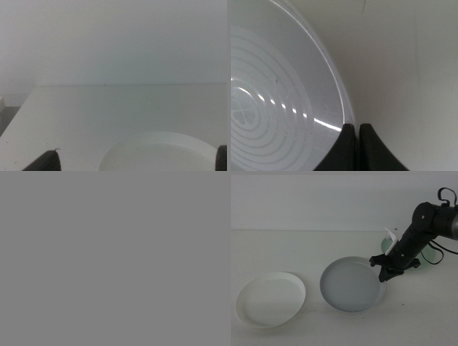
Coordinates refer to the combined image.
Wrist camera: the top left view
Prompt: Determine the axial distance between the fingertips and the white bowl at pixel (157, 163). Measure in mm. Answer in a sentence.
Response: The approach depth from the fingertips to the white bowl at pixel (157, 163) is about 227 millimetres.

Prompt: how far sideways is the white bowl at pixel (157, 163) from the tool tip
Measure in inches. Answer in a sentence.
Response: In the left-right direction, the white bowl at pixel (157, 163) is displaced from the claw by 1.5 inches right.

